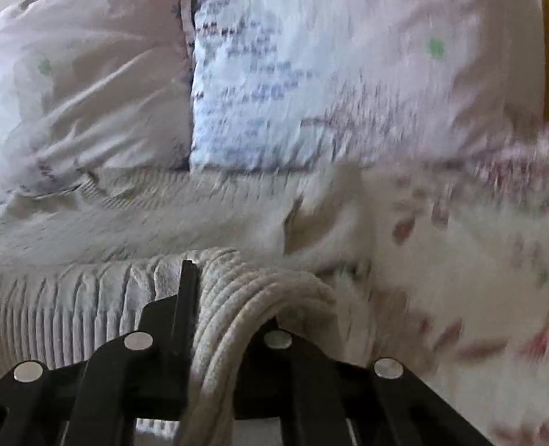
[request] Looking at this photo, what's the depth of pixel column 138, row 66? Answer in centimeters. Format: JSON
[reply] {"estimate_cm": 41.2}
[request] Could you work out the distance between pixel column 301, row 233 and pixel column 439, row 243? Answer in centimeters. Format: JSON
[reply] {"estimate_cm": 11.8}
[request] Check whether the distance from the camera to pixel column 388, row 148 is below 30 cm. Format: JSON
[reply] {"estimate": false}
